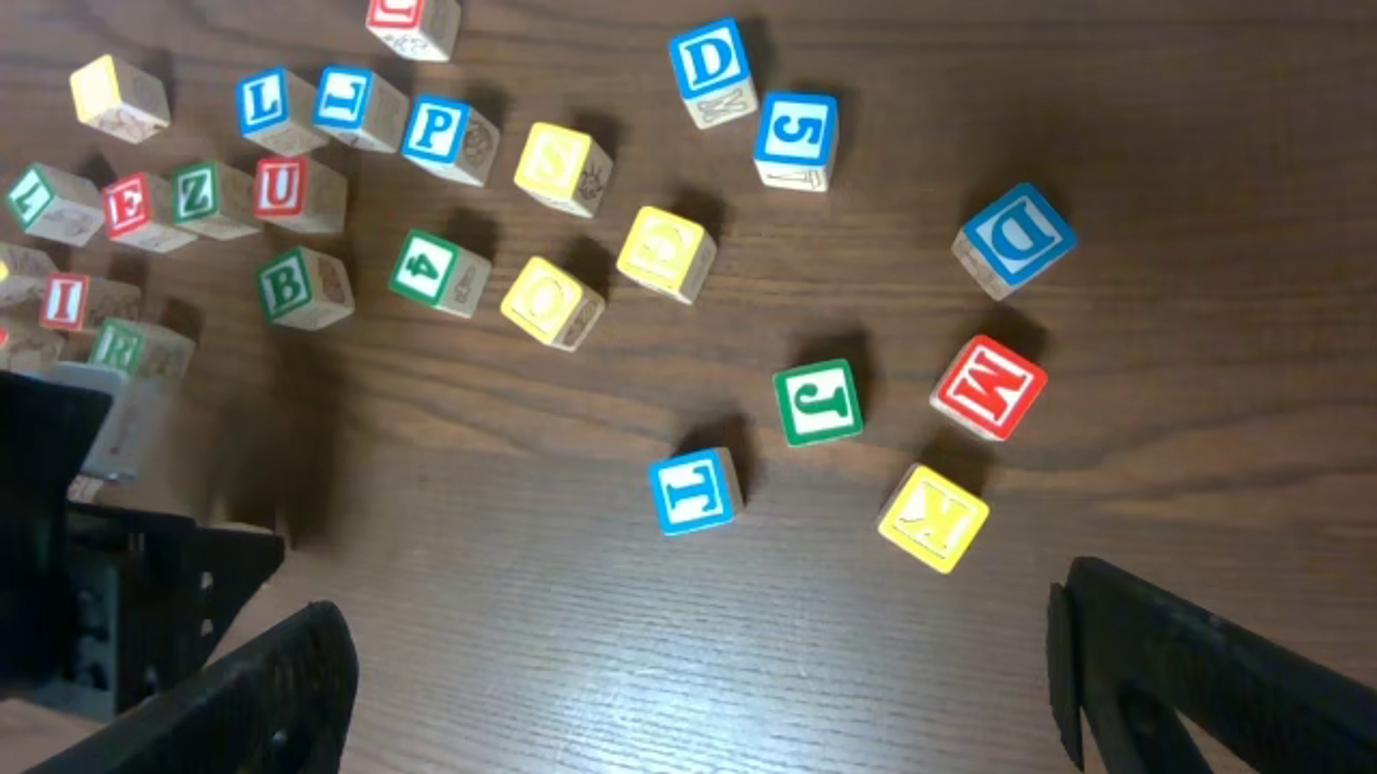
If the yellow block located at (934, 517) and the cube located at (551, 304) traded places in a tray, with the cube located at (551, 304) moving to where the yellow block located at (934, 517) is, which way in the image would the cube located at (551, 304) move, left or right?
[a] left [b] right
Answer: b
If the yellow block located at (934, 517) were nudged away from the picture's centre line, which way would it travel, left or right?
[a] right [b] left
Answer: a
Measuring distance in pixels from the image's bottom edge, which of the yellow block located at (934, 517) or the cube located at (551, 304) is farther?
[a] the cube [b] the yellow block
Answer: a
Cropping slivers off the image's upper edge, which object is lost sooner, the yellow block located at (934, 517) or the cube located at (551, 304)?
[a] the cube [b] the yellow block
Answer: a
